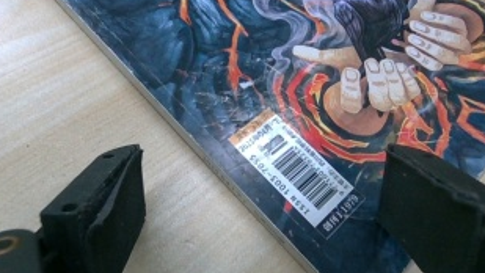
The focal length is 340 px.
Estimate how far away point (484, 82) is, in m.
0.152
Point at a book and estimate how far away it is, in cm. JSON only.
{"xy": [308, 57], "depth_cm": 14.7}
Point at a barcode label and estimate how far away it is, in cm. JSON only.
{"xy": [280, 154], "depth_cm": 12.8}
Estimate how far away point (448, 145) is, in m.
0.130
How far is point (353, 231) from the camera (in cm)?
11.5
